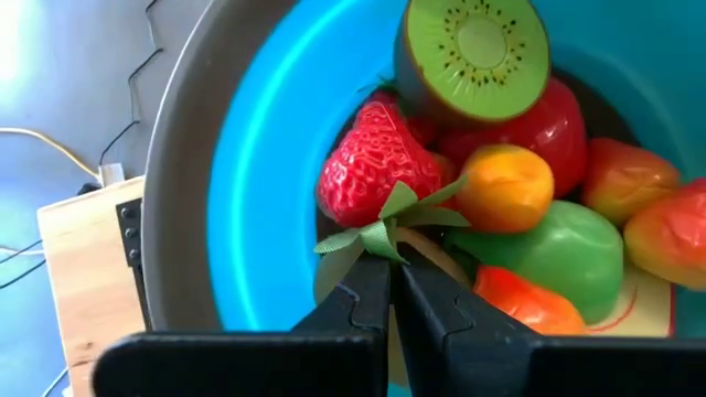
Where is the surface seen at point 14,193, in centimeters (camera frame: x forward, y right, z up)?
(135.5, -130.7, 3.0)

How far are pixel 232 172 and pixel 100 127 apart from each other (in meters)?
1.532

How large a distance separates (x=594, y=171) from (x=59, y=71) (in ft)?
5.919

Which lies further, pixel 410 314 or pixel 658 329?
pixel 658 329

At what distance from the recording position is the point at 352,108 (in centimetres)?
14.0

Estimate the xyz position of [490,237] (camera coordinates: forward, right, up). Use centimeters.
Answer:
(11.8, 4.5, -1.2)

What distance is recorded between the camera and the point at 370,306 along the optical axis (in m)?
0.067

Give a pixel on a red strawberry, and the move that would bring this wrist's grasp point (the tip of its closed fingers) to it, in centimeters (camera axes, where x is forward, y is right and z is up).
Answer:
(370, 171), offset (-1.2, -0.6, 2.7)

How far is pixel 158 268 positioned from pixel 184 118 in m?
0.041

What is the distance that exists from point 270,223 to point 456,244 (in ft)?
0.209

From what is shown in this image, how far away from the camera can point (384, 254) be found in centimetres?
9.4

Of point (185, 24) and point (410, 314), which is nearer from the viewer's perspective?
point (410, 314)

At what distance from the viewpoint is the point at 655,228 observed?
11.0cm

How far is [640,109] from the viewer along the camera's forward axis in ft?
0.425

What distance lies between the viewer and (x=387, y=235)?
9.3 cm

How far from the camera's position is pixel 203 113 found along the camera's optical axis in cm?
9.9

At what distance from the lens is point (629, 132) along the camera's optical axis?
13.6cm

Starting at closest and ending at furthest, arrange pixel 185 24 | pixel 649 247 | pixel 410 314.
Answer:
pixel 410 314 → pixel 649 247 → pixel 185 24
